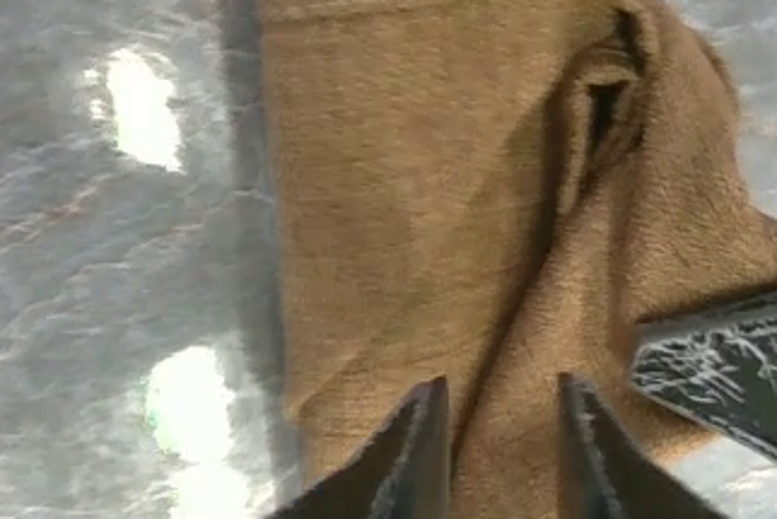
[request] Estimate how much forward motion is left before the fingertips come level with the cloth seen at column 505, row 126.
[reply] About 0.048 meters
